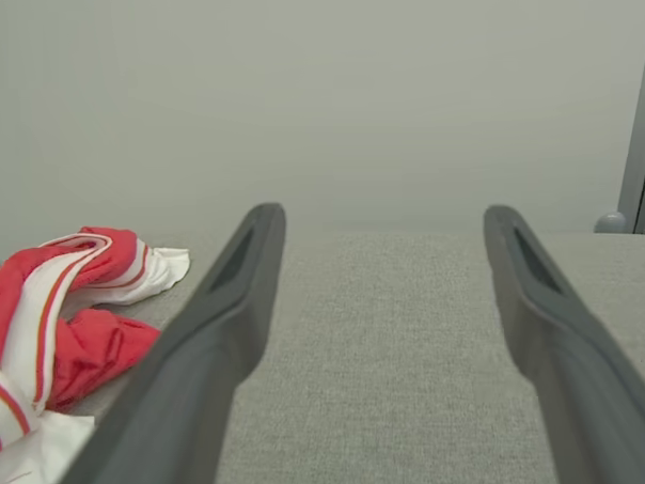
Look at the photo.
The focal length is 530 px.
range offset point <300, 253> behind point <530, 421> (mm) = 173
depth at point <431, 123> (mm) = 662
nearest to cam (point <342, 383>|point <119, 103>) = point <342, 383>
